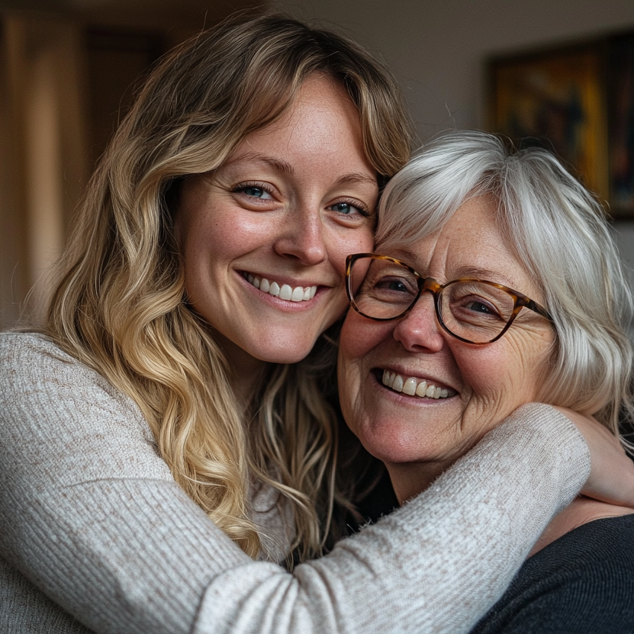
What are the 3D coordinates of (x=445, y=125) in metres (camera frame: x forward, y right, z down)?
(3.98, 0.64, -0.95)

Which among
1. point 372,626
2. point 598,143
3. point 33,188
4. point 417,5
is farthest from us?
point 33,188

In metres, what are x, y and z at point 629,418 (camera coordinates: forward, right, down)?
(1.53, 0.60, 0.19)

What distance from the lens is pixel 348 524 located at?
1.59 meters

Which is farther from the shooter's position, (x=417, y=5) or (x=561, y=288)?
(x=417, y=5)

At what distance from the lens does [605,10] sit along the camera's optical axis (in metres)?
3.54

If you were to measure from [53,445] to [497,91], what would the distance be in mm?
3431

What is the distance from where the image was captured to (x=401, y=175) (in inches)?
54.8

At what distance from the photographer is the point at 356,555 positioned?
94 centimetres

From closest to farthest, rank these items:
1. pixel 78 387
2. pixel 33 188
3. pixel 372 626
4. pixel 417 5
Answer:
1. pixel 372 626
2. pixel 78 387
3. pixel 417 5
4. pixel 33 188

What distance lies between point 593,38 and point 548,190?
8.54 feet

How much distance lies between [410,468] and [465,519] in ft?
1.44

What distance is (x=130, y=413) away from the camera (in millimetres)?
1191

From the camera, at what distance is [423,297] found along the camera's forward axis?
1.31 m

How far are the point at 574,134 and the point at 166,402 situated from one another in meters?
2.95

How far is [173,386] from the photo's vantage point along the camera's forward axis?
1.30 m

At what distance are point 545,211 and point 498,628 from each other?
636mm

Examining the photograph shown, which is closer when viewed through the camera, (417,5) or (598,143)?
(598,143)

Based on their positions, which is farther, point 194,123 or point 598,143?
point 598,143

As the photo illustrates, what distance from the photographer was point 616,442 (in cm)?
131

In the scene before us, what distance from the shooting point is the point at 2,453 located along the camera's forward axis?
1031 millimetres

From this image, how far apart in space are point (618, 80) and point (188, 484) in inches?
118

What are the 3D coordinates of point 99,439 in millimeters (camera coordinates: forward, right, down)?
(1042, -278, 156)
